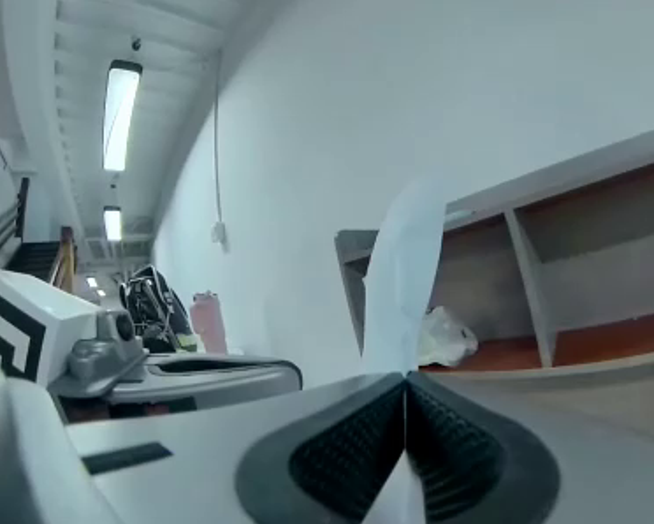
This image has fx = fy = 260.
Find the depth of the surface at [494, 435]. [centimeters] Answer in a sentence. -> It's roughly 5.5 cm from the lens.
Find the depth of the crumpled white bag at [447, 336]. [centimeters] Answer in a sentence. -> It's roughly 36.5 cm from the lens.
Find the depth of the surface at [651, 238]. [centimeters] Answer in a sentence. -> It's roughly 19.0 cm from the lens.
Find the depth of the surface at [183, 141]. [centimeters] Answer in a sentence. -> It's roughly 216.4 cm from the lens.
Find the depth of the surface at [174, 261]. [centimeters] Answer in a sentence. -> It's roughly 263.2 cm from the lens.
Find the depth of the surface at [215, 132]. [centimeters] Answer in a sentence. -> It's roughly 147.8 cm from the lens.
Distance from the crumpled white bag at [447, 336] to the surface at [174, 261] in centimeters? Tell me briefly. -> About 282.1 cm, straight-line.
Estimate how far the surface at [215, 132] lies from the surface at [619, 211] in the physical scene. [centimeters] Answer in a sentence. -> I'd say 177.9 cm.
